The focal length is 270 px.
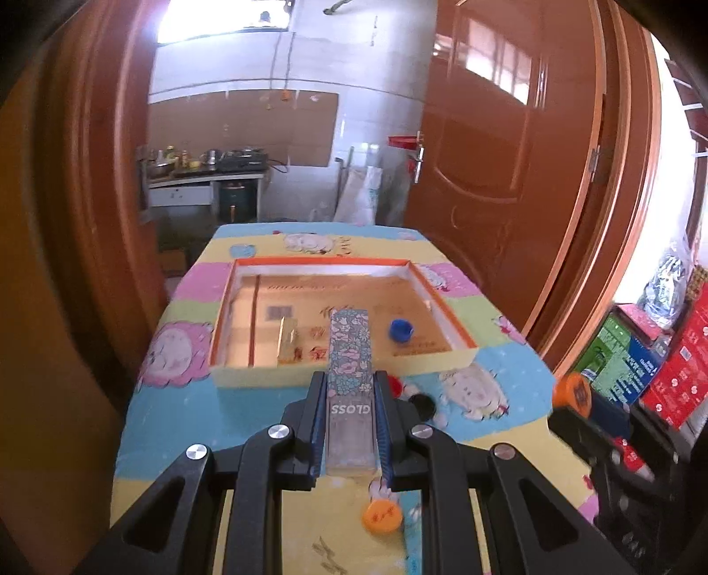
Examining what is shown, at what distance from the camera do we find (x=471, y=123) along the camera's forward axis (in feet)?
2.332

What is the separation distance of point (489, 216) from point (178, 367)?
0.860m

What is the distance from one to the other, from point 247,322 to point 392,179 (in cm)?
174.0

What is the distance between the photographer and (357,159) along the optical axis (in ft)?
6.756

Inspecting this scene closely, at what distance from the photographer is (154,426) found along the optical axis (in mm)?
186

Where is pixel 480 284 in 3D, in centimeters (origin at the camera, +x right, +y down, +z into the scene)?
(41.8, -7.8, 80.9)

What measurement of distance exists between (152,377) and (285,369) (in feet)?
0.503

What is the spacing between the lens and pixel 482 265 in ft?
2.599

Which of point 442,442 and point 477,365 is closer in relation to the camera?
point 442,442

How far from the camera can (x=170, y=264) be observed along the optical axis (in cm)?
167.3

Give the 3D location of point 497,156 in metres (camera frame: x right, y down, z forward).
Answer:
(0.443, -0.464, 0.644)

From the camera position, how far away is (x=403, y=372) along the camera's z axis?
0.287 metres

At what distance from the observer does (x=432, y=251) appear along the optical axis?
24.87 inches

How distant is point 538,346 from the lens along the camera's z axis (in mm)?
627

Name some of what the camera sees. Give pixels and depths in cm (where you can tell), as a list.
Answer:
- small gold box (288, 338): 29.0 cm
- black cap (422, 404)
- blue cap (402, 329): 34.1 cm
- orange-rimmed tray (309, 378)
- long floral box marked GLOSS (350, 350): 12.2 cm
- red cap (396, 384)

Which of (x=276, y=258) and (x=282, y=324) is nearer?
(x=282, y=324)

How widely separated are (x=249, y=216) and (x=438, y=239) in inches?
51.98

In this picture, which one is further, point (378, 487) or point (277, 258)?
point (277, 258)
